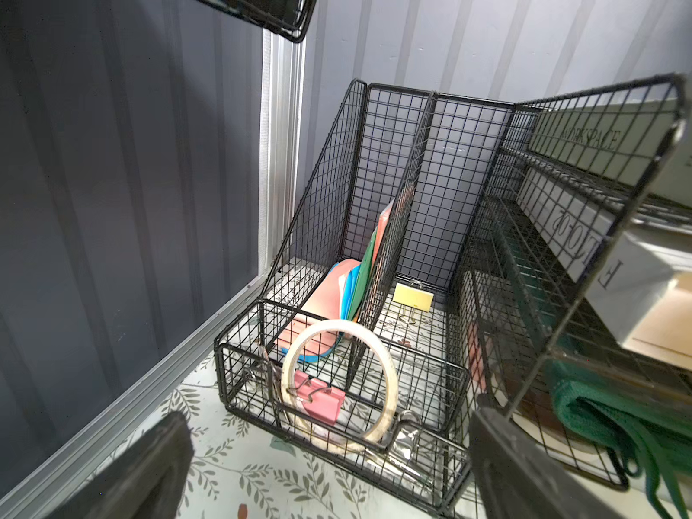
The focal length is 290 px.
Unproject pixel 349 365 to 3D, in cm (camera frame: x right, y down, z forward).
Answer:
(0.2, 9.3, 27.4)

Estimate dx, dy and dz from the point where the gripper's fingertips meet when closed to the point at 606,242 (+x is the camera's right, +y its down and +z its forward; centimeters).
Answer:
(10.9, -5.7, 2.8)

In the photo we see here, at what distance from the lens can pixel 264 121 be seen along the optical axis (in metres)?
0.412

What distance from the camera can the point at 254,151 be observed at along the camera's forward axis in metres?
0.414

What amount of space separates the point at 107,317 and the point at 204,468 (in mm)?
159

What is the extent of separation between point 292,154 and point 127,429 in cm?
36.7

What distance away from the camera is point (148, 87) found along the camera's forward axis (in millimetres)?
243

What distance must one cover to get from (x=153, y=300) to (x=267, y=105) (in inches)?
11.21

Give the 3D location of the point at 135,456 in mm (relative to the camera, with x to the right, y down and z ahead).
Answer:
(-53, 47, 70)

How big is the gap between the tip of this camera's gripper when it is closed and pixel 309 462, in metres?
0.156

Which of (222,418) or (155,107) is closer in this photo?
(222,418)

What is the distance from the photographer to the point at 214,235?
0.372 m

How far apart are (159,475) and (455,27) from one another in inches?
17.78

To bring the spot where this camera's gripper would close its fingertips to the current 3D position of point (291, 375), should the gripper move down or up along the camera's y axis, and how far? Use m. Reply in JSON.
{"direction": "down", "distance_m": 0.037}

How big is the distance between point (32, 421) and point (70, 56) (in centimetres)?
25.5

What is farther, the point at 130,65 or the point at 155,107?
the point at 155,107

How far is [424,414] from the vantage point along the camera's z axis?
264 millimetres

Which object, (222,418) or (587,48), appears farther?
(587,48)

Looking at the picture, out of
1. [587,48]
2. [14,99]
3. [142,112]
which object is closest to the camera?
[14,99]

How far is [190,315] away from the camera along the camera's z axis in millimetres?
350

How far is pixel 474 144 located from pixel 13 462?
0.530m

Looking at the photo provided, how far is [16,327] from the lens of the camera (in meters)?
0.189

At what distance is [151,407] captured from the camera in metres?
0.234

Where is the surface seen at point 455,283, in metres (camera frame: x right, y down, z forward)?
(0.159, 0.034, 0.441)

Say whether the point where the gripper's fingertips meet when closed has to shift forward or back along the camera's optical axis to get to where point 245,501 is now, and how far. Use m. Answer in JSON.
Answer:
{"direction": "forward", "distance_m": 0.096}

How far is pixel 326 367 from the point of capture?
290 mm

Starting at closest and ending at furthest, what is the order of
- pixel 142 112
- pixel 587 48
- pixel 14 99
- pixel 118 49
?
1. pixel 14 99
2. pixel 118 49
3. pixel 142 112
4. pixel 587 48
